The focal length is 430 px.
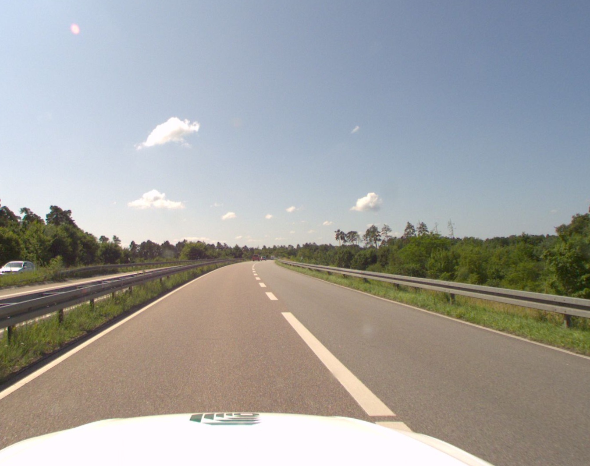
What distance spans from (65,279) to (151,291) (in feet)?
35.7

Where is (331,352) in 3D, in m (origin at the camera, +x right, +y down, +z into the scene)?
(0.50, 1.84, 6.74)

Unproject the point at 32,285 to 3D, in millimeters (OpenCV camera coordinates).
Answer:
(-12966, 2520, 18909)

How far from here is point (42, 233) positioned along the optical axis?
55.8 m

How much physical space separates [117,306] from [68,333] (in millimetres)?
4088

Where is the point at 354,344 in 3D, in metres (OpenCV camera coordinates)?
(0.91, 1.85, 7.30)

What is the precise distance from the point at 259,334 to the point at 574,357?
4839 mm

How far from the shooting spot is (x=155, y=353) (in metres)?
6.26

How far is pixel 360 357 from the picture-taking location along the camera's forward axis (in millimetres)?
6436

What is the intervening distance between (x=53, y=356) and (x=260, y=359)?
313 cm

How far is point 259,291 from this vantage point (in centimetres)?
1786

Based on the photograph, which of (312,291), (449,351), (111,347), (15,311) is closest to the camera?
(15,311)

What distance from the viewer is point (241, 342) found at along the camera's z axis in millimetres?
7298

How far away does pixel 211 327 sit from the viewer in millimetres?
8603

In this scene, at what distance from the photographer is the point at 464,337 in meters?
8.30

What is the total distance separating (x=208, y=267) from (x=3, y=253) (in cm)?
2220

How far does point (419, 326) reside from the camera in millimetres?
9438

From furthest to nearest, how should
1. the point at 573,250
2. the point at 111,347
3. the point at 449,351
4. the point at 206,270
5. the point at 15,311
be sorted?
1. the point at 206,270
2. the point at 573,250
3. the point at 449,351
4. the point at 111,347
5. the point at 15,311

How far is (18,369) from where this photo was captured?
502 cm

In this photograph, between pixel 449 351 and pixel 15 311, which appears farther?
pixel 449 351

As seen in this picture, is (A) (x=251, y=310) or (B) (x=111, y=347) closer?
(B) (x=111, y=347)

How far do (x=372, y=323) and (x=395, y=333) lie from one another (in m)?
1.04

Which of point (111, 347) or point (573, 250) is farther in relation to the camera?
point (573, 250)
